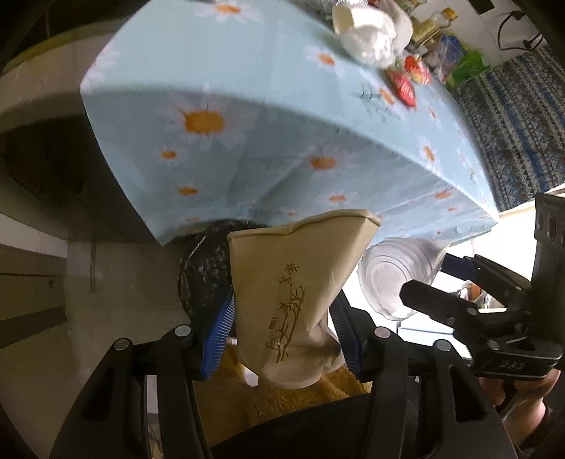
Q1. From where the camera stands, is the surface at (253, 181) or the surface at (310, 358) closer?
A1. The surface at (310, 358)

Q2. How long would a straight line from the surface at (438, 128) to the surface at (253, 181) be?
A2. About 27.5 cm

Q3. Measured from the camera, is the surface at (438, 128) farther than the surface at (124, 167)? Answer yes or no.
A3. Yes

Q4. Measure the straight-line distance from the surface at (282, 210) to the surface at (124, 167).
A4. About 23.3 cm

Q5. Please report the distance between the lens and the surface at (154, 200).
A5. About 23.4 cm

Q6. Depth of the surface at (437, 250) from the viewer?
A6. About 14.8 cm

